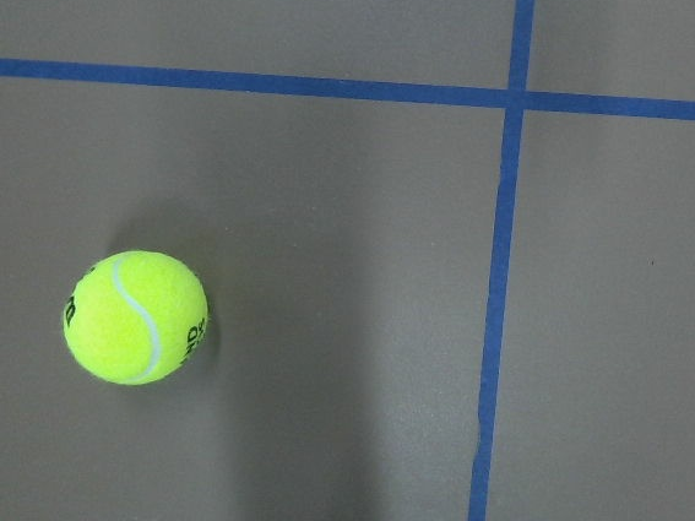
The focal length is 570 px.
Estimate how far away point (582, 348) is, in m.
0.323
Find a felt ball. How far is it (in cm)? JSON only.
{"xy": [135, 313], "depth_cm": 27.0}
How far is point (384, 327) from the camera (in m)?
0.328
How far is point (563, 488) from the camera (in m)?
0.332
